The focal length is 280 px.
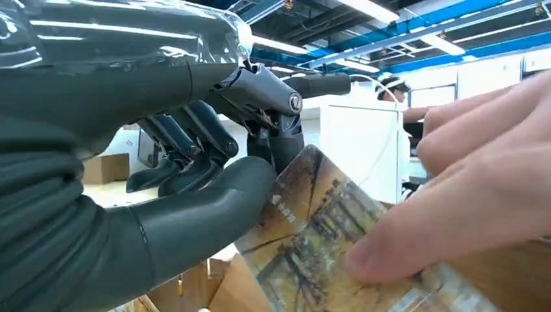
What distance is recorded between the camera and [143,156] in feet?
4.503

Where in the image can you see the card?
(325, 241)

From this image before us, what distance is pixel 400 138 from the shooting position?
0.514m
